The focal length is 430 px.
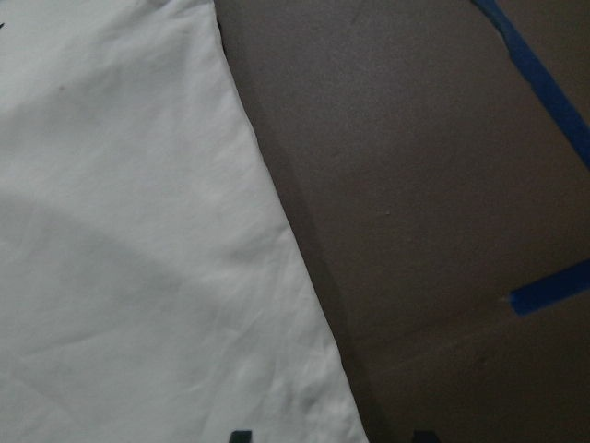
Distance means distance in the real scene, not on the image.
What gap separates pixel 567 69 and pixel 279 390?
0.188 m

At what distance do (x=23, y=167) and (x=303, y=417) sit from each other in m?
0.205

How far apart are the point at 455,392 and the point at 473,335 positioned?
0.075 feet

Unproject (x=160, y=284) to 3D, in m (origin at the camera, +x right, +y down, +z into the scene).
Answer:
(-0.064, 0.031, 0.203)

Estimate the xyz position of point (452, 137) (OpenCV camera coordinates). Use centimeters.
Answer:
(7.1, -3.7, 19.3)

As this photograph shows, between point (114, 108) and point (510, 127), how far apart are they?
0.205 metres

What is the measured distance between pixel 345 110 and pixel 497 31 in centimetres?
8.1

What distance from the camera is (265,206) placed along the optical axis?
20.1 cm

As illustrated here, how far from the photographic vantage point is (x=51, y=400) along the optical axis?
20.0cm

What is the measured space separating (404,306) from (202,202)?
107mm

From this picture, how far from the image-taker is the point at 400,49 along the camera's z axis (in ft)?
0.698

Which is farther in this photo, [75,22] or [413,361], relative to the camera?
[75,22]

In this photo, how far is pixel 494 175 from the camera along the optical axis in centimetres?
18.3

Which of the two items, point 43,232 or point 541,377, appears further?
point 43,232

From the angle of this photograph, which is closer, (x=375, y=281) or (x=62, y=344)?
(x=375, y=281)

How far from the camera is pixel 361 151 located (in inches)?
7.92

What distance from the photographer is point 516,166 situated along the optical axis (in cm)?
18.3

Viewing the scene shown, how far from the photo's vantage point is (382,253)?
7.27 inches

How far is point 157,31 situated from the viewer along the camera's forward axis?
0.252 m

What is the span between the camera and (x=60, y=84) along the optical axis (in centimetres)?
25.4

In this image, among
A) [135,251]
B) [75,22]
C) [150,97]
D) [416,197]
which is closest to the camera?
[416,197]

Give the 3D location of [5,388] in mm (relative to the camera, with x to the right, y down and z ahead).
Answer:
(-142, 82, 207)

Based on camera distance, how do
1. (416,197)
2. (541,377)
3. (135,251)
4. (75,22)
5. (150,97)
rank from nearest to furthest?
1. (541,377)
2. (416,197)
3. (135,251)
4. (150,97)
5. (75,22)
